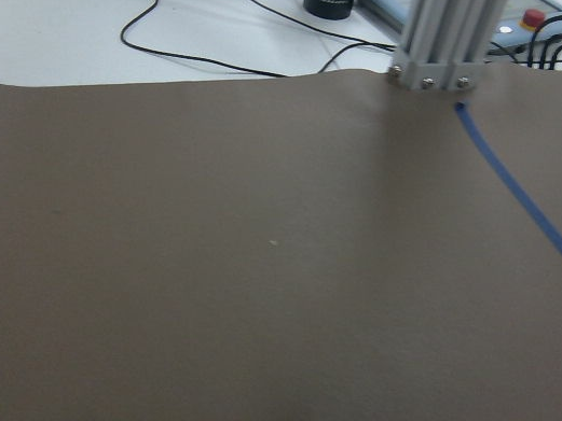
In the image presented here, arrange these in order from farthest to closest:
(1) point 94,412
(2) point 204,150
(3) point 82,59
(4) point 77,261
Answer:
(3) point 82,59, (2) point 204,150, (4) point 77,261, (1) point 94,412

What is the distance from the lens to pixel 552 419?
0.222 m

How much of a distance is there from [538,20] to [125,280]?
660 mm

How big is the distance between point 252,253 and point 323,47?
0.445m

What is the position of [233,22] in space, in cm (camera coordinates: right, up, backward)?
(-6.2, 24.9, -65.8)

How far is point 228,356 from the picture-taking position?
0.744 ft

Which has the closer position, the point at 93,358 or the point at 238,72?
the point at 93,358

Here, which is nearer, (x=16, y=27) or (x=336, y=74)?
(x=336, y=74)

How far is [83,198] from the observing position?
280mm

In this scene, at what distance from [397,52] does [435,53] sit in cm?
3.0

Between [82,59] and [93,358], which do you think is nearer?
[93,358]

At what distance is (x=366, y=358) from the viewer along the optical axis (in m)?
0.234

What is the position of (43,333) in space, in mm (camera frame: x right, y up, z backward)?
(-104, -54, -225)

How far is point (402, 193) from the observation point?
1.022 ft

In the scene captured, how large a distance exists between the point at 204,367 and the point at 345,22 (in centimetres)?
58.9

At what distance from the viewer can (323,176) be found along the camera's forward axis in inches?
12.35

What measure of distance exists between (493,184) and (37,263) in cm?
27.4

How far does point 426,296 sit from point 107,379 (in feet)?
0.518

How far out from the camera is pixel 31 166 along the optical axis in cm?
29.2

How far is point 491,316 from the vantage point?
25.7cm

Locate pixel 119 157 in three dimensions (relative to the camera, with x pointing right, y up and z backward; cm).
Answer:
(-9.7, 3.2, -30.4)

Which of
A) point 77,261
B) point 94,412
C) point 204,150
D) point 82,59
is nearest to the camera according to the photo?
point 94,412

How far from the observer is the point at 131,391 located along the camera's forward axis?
0.212 meters
